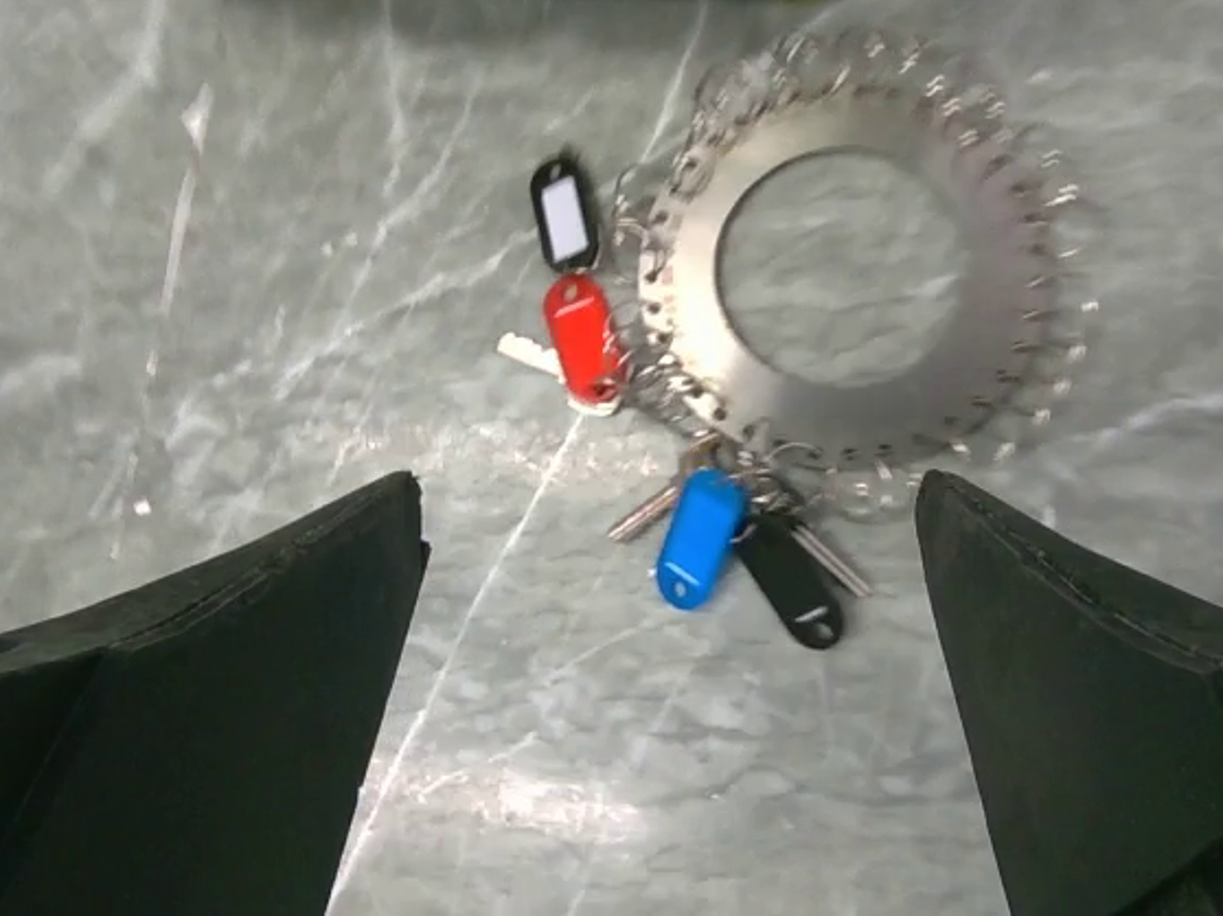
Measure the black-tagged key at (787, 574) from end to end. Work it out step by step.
Physical span ≈ 4.7 cm
Edges: (752, 520), (833, 645)
Span in the image = √((833 - 752)² + (645 - 520)²) = 149 px
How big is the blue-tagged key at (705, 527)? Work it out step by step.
Physical span ≈ 4.6 cm
Edges: (677, 605), (725, 473)
Span in the image = √((725 - 677)² + (605 - 473)²) = 140 px
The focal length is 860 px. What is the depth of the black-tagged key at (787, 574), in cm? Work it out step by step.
Depth = focal length × physical span / span in the image = 860 × 4.7 / 149 = 27.1 cm
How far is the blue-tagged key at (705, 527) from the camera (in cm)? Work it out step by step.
Depth = focal length × physical span / span in the image = 860 × 4.6 / 140 = 28.3 cm
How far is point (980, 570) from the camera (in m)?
0.12
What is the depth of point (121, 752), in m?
0.07
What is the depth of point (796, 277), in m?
0.30
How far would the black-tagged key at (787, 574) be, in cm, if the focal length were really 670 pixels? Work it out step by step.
Depth = focal length × physical span / span in the image = 670 × 4.7 / 149 = 21.1 cm
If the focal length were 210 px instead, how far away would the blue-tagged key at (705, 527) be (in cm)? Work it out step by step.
Depth = focal length × physical span / span in the image = 210 × 4.6 / 140 = 6.9 cm
